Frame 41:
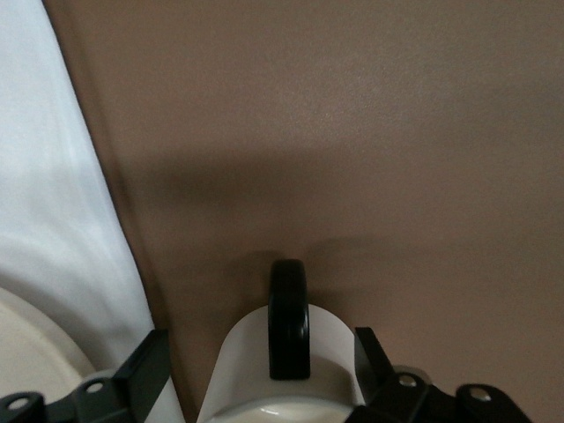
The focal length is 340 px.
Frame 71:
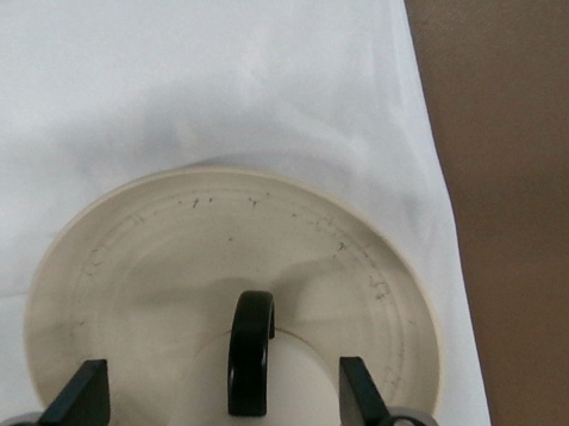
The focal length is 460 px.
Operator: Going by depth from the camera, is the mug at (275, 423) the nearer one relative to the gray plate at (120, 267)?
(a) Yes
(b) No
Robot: a
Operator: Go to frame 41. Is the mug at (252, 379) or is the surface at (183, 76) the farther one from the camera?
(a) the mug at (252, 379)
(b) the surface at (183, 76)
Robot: b
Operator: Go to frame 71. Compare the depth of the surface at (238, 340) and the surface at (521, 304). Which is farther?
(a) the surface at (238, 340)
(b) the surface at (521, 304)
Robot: b
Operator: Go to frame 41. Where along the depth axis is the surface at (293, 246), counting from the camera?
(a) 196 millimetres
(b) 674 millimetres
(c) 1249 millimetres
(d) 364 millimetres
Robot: a
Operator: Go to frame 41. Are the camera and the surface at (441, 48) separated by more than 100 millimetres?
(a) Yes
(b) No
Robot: a
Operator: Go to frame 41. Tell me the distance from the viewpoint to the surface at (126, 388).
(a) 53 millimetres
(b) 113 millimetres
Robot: b
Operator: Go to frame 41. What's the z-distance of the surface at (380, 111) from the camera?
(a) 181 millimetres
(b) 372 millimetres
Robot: a
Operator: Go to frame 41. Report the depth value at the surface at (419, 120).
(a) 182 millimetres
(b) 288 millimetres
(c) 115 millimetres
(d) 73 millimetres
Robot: a
